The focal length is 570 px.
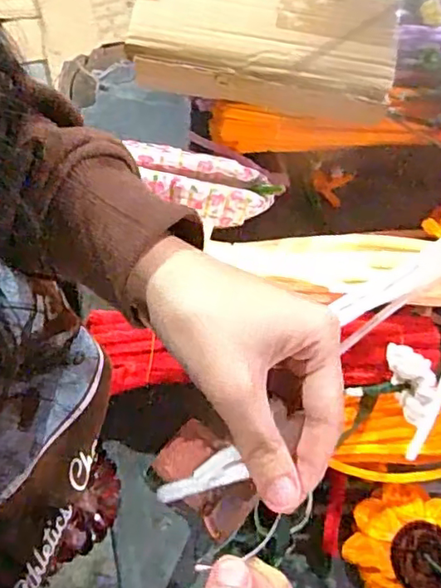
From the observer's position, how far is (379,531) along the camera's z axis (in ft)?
1.585

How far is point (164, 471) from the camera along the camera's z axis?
49.4cm

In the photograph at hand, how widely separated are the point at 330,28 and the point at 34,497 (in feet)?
1.362

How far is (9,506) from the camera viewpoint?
0.336 m

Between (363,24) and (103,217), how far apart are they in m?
0.337

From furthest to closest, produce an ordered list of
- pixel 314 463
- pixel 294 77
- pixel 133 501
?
pixel 133 501 > pixel 294 77 > pixel 314 463

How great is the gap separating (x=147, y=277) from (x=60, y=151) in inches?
2.82

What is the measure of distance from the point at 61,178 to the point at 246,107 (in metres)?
0.281

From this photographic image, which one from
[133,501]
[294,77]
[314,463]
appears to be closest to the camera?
[314,463]

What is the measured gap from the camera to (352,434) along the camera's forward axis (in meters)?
0.476

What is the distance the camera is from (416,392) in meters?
0.461

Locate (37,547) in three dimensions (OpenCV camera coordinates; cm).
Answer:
(-10.9, 14.9, 35.1)

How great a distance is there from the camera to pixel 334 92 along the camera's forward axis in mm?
454

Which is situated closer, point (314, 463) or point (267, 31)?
point (314, 463)

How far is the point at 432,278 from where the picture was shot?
47.4 centimetres

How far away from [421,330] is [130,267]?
335 millimetres

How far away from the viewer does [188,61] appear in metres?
0.454

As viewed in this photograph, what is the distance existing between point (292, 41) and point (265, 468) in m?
0.359

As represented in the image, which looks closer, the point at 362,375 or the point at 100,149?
the point at 100,149

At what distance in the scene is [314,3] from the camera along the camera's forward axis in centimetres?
47.2

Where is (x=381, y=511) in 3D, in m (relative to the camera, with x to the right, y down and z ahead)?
(0.128, 0.172, 0.489)

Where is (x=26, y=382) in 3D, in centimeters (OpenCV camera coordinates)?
(-10.6, 4.7, 31.0)

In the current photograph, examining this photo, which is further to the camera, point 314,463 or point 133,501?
point 133,501
